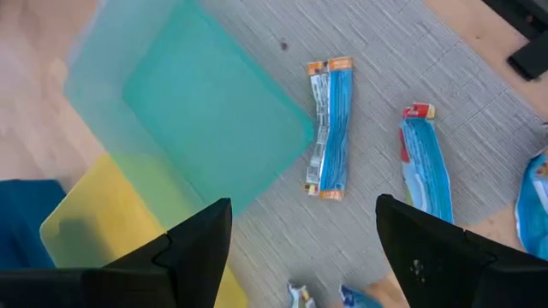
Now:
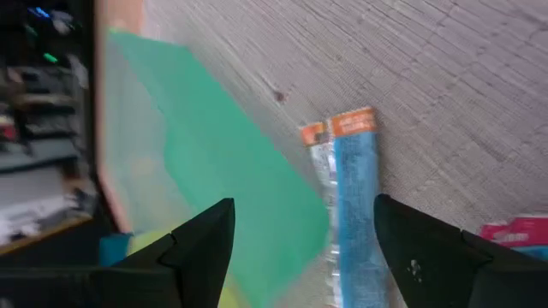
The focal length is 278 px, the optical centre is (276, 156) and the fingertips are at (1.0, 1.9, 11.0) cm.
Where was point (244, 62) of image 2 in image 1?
[256, 18]
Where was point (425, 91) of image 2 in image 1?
[380, 51]
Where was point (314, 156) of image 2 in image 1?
[313, 82]
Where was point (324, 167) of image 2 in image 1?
[319, 88]
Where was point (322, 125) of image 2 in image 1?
[321, 63]
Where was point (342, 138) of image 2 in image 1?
[334, 71]
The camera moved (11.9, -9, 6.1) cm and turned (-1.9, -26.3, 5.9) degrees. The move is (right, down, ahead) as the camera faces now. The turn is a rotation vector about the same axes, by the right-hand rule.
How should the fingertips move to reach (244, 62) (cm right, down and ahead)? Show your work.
Match in image 1: (256, 18)
Lens distortion: small
Without the rotation = (256, 18) rotated by (1.9, 26.3, -5.9) degrees = (373, -7)
Shift in x = 373 - 244 = 129 px
Pixels from centre = 373 - 276 = 97 px
Depth = (focal length * move right - pixels from centre * move ahead) / shift = (278 * 11.9 - 97 * 6.1) / 129 = (3308.2 - 591.7) / 129 = 2716.5 / 129 = 21.1 cm
Right of the camera = (x - centre x) * depth / focal length = (244 - 276) * 21.1 / 278 = -2.4 cm
Down from the camera = (y - centre y) * depth / focal length = (62 - 156) * 21.1 / 278 = -7.1 cm
From the fingertips = (right, down, depth) - fingertips = (-2.4, -7.1, 21.1) - (1.0, 1.9, 11.0) = (-3.4, -9.0, 10.1) cm
Between the fingers? no
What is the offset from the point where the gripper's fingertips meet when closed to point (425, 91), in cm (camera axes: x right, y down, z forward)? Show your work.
Match in image 1: (380, 51)
Lens distortion: small
Without the rotation = (380, 51) rotated by (1.9, 26.3, -5.9) degrees = (557, -22)
Shift in x = 557 - 425 = 132 px
Pixels from centre = 557 - 276 = 281 px
Depth = (focal length * move right - pixels from centre * move ahead) / shift = (278 * 11.9 - 281 * 6.1) / 132 = (3308.2 - 1714.1) / 132 = 1594.1 / 132 = 12.1 cm
Right of the camera = (x - centre x) * depth / focal length = (425 - 276) * 12.1 / 278 = 6.5 cm
Down from the camera = (y - centre y) * depth / focal length = (91 - 156) * 12.1 / 278 = -2.8 cm
From the fingertips = (right, down, depth) - fingertips = (6.5, -2.8, 12.1) - (1.0, 1.9, 11.0) = (5.5, -4.7, 1.1) cm
Between the fingers? no
